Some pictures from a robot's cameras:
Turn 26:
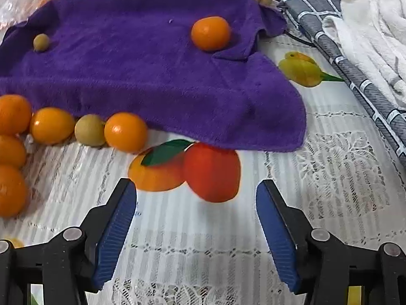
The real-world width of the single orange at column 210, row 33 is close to 44 mm.
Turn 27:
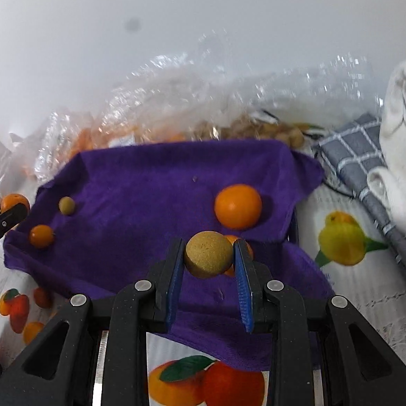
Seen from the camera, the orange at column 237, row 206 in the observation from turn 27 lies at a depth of 178 mm.
